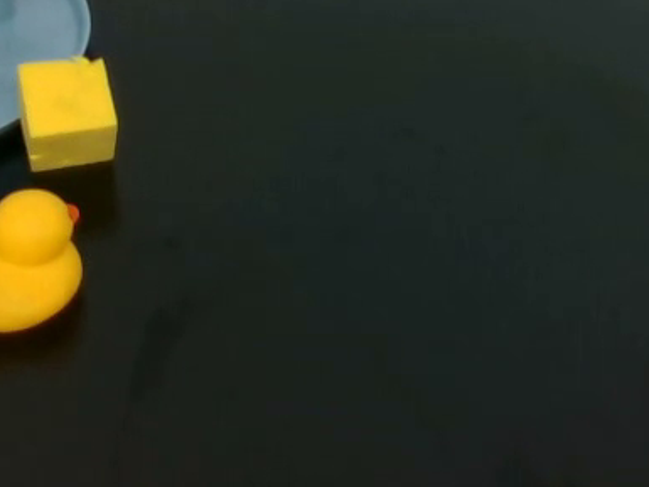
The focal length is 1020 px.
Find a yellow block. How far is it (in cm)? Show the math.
Location: (66, 100)
Edges: (61, 62), (75, 165)
Size in the image = √((75 − 61)² + (165 − 62)²) = 104 px
True size ≈ 3.9 cm
Depth = focal length × true size ÷ size in the image = 1020 × 3.9 ÷ 104 = 38.2 cm
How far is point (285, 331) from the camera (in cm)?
35.2
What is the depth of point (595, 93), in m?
0.48
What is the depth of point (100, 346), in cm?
33.6
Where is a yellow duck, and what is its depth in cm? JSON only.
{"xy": [14, 275], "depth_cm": 32.8}
